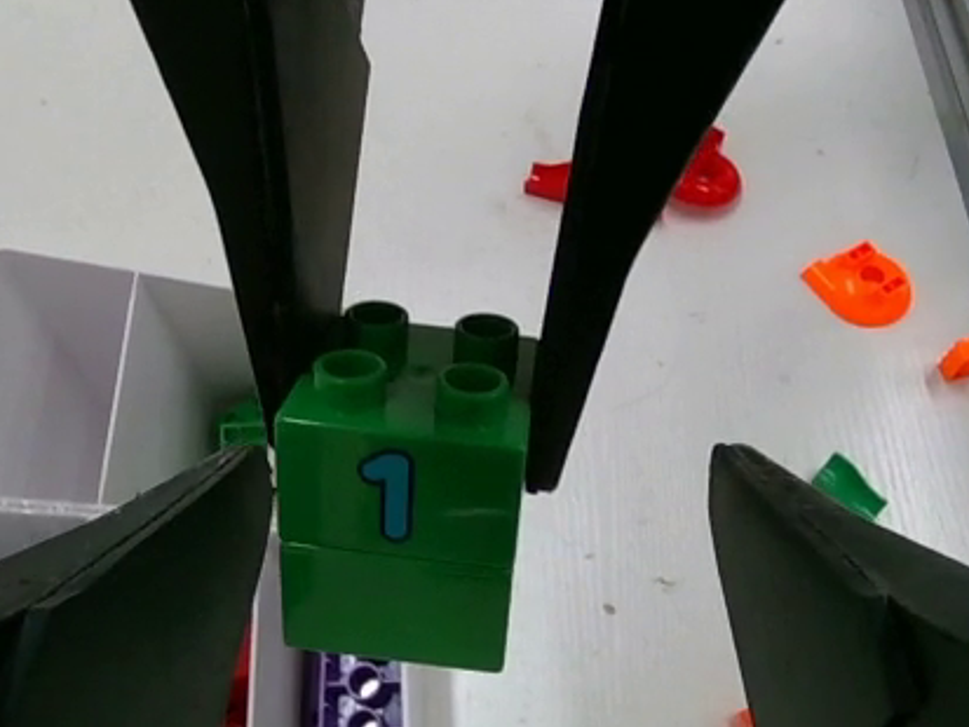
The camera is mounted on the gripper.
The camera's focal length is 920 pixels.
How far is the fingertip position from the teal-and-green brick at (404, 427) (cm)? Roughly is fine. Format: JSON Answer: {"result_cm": 4}
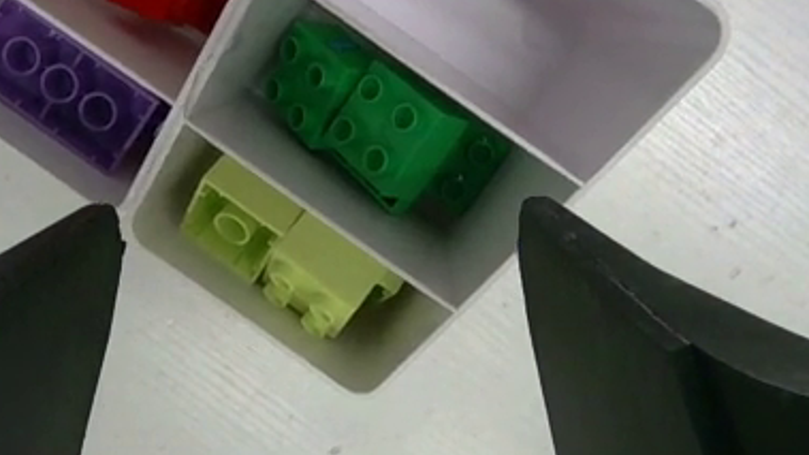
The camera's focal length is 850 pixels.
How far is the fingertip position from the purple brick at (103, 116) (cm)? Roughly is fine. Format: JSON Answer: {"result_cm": 16}
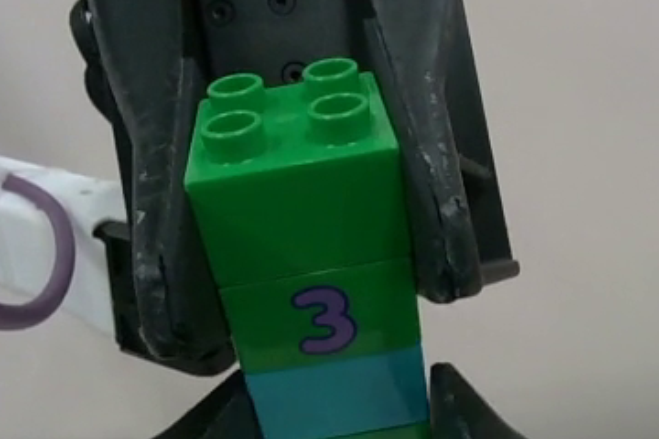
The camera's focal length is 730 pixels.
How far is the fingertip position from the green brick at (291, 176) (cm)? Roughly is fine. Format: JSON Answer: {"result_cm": 6}
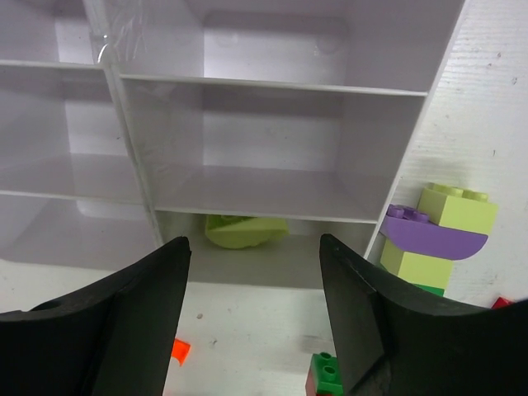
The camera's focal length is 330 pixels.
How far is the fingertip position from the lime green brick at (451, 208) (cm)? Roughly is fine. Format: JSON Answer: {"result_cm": 12}
